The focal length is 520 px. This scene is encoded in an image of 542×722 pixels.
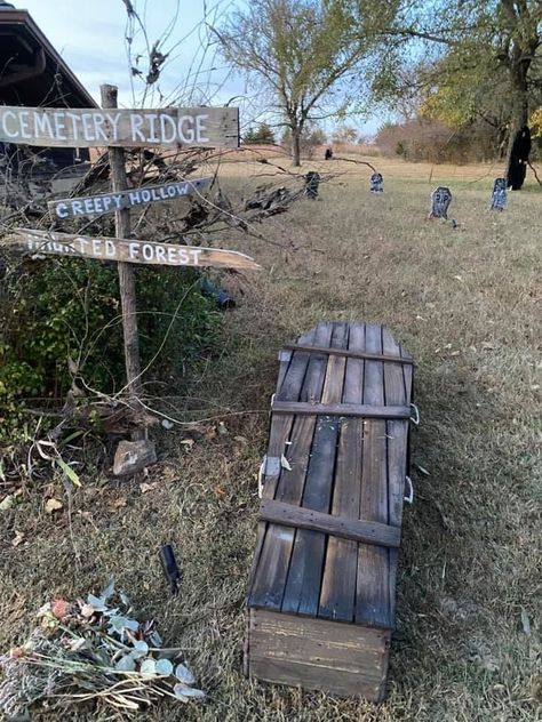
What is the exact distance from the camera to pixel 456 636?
7.09 feet

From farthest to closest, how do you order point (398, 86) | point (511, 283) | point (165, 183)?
point (398, 86), point (511, 283), point (165, 183)

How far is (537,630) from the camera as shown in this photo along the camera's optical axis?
2.20 metres

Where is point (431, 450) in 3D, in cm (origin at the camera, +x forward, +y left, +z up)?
(332, -102, -57)

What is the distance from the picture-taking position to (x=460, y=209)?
12875 millimetres

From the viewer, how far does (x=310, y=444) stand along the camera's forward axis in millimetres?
2535

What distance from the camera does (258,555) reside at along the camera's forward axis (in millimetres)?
2014

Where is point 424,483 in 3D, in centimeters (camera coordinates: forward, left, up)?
(304, -89, -71)

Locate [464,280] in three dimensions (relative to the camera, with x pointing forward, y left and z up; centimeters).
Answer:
(657, -243, 101)

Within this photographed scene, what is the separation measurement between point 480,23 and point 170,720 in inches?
649

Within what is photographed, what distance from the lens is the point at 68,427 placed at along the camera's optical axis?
3025 mm

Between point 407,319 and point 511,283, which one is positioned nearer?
point 407,319

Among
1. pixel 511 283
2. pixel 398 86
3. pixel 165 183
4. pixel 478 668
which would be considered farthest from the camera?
pixel 398 86

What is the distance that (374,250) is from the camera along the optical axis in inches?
318

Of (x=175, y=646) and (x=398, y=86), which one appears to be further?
(x=398, y=86)

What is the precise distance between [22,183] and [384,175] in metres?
23.4

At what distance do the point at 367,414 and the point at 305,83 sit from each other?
64.4 ft

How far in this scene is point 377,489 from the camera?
7.50 ft

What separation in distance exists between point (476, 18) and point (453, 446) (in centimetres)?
1521

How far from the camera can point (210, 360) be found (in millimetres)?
4242

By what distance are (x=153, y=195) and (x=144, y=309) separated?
885 millimetres

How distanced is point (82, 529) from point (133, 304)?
1197 millimetres

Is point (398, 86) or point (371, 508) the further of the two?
point (398, 86)
